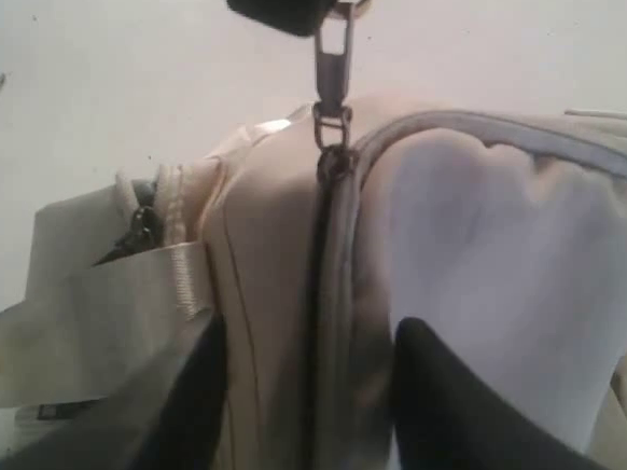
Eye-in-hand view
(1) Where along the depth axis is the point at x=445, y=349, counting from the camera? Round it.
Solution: 10 centimeters.
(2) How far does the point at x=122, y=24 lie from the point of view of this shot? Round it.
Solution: 35 centimeters.
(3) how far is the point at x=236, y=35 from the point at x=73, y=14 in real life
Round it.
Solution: 11 centimeters.
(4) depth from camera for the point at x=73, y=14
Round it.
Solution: 34 centimeters.
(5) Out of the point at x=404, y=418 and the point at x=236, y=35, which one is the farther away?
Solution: The point at x=236, y=35.
